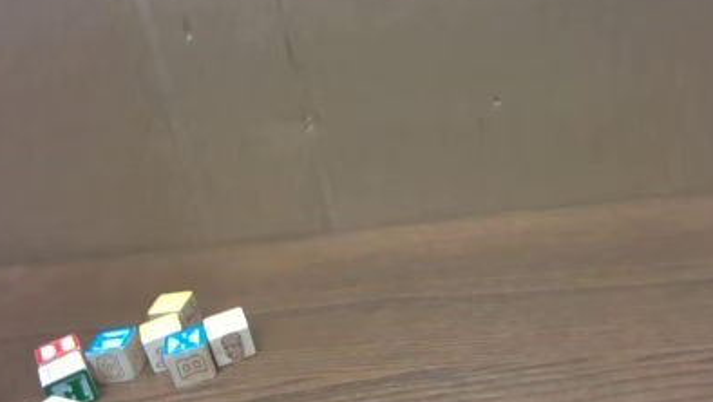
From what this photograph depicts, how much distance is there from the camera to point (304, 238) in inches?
25.99

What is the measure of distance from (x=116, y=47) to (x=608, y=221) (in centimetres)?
52.4

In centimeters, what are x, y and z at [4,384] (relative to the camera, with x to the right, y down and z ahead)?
(-28.8, 15.2, 49.8)

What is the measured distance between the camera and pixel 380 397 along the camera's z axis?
38.8 cm

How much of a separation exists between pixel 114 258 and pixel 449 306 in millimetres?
435

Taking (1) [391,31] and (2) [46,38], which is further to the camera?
(2) [46,38]

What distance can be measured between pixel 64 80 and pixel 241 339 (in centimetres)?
37.3

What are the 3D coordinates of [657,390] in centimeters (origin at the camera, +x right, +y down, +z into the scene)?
(18.5, 11.6, 33.8)

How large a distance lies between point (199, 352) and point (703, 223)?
451 mm

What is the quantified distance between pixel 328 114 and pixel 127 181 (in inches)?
9.71

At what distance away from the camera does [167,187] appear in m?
0.677

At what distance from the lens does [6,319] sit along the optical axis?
0.614 metres

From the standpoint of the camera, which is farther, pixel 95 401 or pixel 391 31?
pixel 391 31

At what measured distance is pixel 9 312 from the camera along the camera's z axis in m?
0.630

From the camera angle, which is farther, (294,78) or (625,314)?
(294,78)

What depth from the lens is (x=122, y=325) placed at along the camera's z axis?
0.556 meters

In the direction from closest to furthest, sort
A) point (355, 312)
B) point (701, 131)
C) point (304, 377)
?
point (304, 377), point (355, 312), point (701, 131)

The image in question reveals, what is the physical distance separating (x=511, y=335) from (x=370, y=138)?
10.79 inches

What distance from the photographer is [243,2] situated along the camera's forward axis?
58.8cm

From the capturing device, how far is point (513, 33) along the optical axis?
1.820 ft

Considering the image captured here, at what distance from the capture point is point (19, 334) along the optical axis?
0.578 m

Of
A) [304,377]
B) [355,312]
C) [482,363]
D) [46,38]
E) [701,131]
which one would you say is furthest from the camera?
[46,38]

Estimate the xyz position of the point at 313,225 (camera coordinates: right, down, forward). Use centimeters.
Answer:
(-4.6, 2.8, 66.5)
